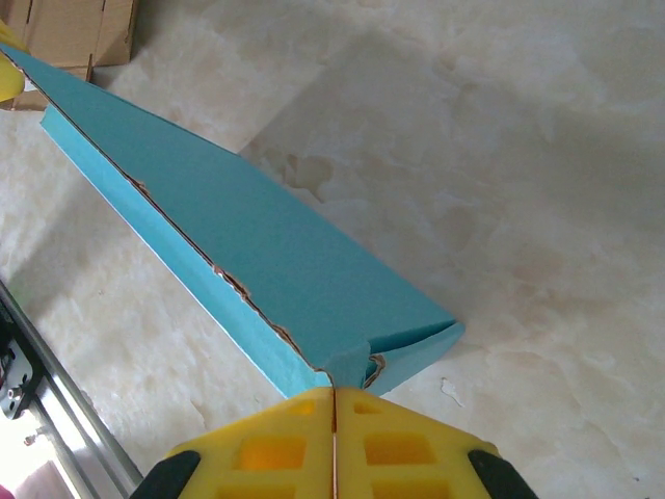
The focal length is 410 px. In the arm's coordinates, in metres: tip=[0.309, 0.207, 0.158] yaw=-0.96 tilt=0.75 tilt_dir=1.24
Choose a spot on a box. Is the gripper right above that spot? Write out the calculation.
Box: pixel (260, 250)
Spot straight below the gripper: (462, 350)
Offset right in the image ≈ -0.043 m
Offset up in the image ≈ 0.043 m
Image right, in the arm's axes = (cos(yaw), sin(yaw)) = (cos(-0.96), sin(-0.96)) = (0.574, -0.819)
Image up, in the arm's axes = (-sin(yaw), cos(yaw)) = (0.819, 0.574)
Move = offset right × image right + offset up × image up = -0.043 × (0.574, -0.819) + 0.043 × (0.819, 0.574) = (0.011, 0.060) m
Goal = tip + move = (0.309, 0.207) + (0.011, 0.060) = (0.320, 0.267) m
Distance to move = √(0.011² + 0.060²) = 0.061 m
Lined up (within 0.02 m)? 0.061 ≥ 0.02, so no
